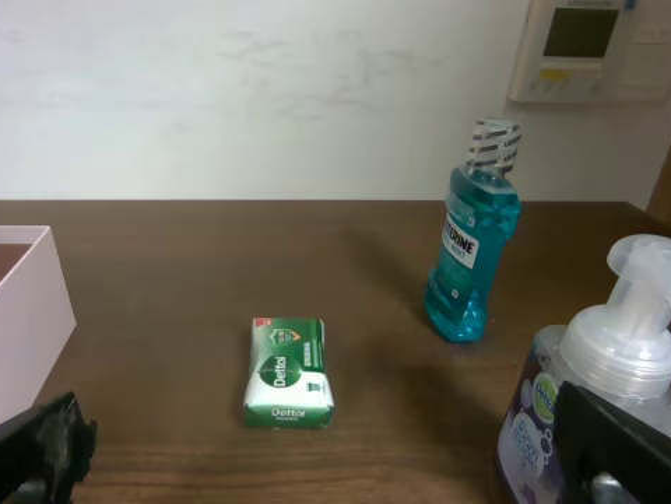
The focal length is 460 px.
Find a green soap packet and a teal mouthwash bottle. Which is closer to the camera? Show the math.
Green soap packet: at (287, 403), depth ~ 28.4 cm
Teal mouthwash bottle: at (482, 200), depth ~ 32.8 cm
Depths: 28.4 < 32.8
Answer: green soap packet
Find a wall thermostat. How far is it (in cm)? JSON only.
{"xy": [601, 48], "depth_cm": 56.1}
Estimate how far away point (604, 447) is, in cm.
7.0
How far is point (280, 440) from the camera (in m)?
0.289
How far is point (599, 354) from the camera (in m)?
0.196
